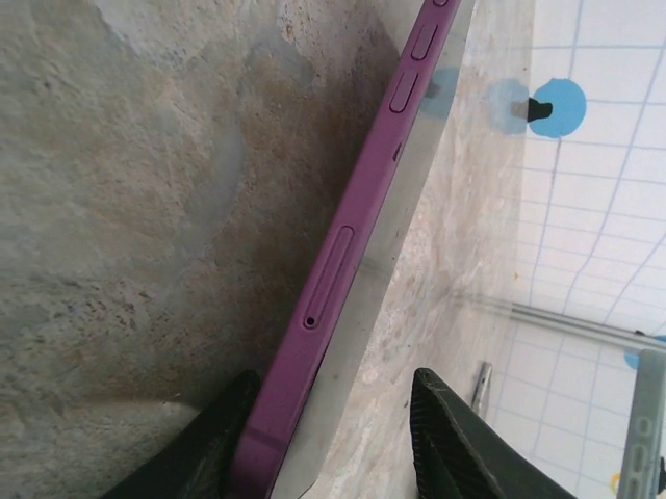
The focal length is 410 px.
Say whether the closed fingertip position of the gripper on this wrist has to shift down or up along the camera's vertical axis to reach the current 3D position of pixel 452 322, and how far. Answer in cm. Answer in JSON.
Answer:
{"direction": "down", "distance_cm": 2.2}

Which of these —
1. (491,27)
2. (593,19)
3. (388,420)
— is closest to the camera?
(388,420)

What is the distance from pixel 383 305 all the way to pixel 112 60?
0.439 ft

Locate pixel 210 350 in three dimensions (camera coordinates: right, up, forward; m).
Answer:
(-0.025, -0.020, 0.084)

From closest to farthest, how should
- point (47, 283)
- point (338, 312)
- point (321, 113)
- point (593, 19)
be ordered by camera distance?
point (47, 283)
point (338, 312)
point (321, 113)
point (593, 19)

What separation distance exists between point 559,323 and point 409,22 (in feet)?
3.184

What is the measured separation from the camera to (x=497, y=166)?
35.5 cm

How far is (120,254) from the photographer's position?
2.43 inches

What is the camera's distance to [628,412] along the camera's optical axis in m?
0.836

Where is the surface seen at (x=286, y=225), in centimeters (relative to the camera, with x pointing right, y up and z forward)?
(-1.1, 0.6, 9.8)

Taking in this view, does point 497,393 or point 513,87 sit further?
point 497,393

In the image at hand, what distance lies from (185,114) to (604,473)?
1.040 metres

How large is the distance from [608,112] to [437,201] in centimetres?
36.0

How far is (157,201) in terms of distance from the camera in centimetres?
6.6

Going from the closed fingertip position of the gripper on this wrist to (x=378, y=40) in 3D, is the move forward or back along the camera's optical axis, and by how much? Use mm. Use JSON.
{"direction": "forward", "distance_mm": 23}

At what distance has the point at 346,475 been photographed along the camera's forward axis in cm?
17.2

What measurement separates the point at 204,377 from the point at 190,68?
5.9 centimetres

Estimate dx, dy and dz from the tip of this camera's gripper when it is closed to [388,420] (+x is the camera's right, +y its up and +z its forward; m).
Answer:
(0.028, -0.056, 0.118)

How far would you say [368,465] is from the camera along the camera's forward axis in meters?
0.198

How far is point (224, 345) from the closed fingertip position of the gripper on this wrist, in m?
0.029

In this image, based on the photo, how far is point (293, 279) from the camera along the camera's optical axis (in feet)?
0.346

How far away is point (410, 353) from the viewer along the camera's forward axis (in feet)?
0.734

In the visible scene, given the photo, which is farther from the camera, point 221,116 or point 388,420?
point 388,420

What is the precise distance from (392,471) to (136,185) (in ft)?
0.791

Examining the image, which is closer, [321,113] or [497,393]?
[321,113]

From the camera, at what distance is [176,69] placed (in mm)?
64

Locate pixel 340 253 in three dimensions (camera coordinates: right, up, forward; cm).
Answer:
(0.2, 0.0, 7.7)
